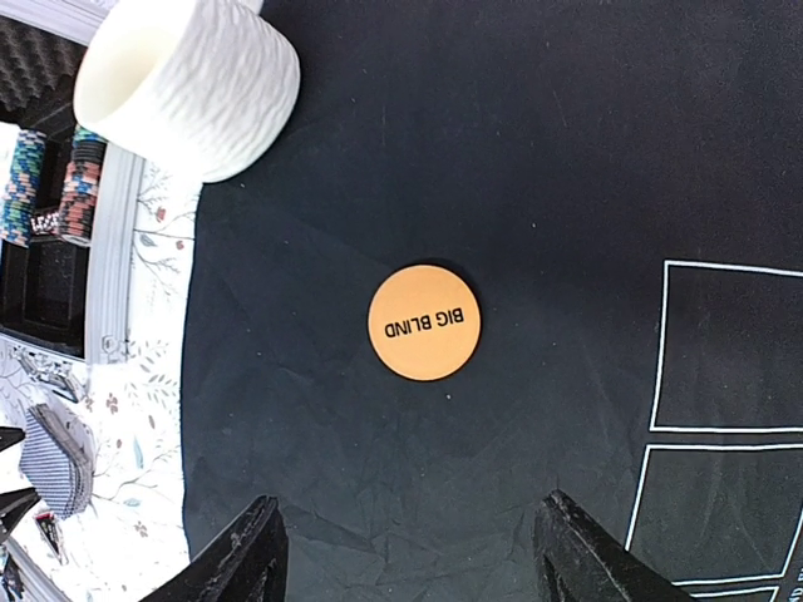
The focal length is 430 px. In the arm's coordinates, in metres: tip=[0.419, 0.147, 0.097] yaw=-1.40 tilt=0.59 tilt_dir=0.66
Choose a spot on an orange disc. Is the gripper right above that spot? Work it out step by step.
Orange disc: at (424, 322)
Spot straight below the gripper: (469, 434)
Offset right in the image ≈ -0.018 m
Offset up in the image ≈ 0.048 m
Image right, in the arm's axes = (cos(yaw), sin(yaw)) = (cos(-1.40), sin(-1.40)) = (0.170, -0.985)
Image up, in the arm's axes = (-sin(yaw), cos(yaw)) = (0.985, 0.170)
Move = offset right × image right + offset up × image up = -0.018 × (0.170, -0.985) + 0.048 × (0.985, 0.170) = (0.044, 0.026) m
Goal = tip + move = (0.419, 0.147) + (0.044, 0.026) = (0.463, 0.173) m
Distance to move = √(0.044² + 0.026²) = 0.051 m
Lined up (within 0.02 m)? 0.051 ≥ 0.02, so no
